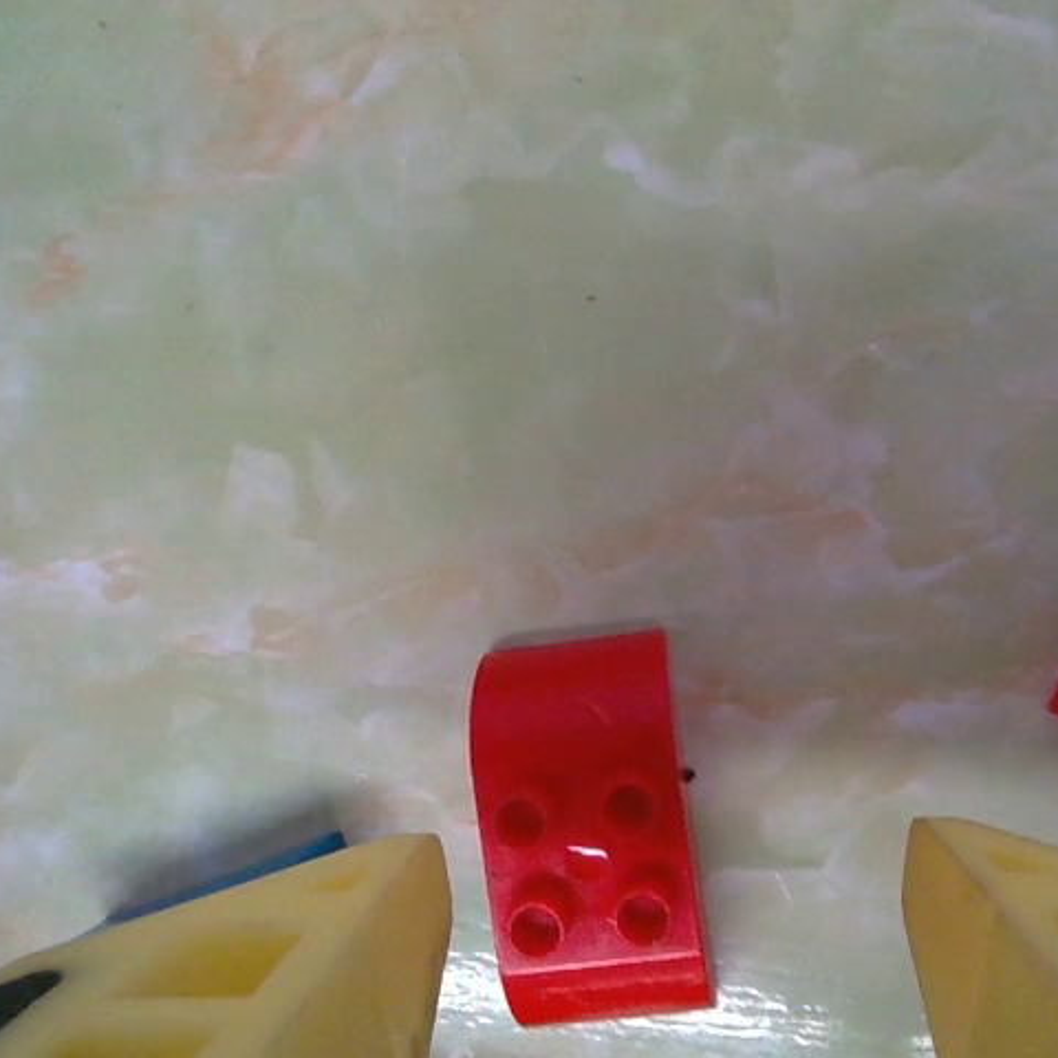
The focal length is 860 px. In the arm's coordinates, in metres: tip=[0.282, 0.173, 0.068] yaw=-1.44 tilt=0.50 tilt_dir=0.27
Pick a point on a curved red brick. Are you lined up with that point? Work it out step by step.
Curved red brick: at (589, 847)
Spot straight below the gripper: (692, 786)
Offset right in the image ≈ -0.016 m
Offset up in the image ≈ -0.008 m
Image right, in the arm's axes = (cos(yaw), sin(yaw)) = (cos(-1.44), sin(-1.44)) = (0.130, -0.991)
Image up, in the arm's axes = (-sin(yaw), cos(yaw)) = (0.991, 0.130)
Move = offset right · image right + offset up · image up = -0.016 · (0.130, -0.991) + (-0.008) · (0.991, 0.130) = (-0.010, 0.015) m
Goal = tip + move = (0.282, 0.173) + (-0.010, 0.015) = (0.272, 0.188) m
Distance to move = √((-0.010)² + 0.015²) = 0.018 m
Lined up (within 0.02 m)? 0.018 < 0.02, so yes
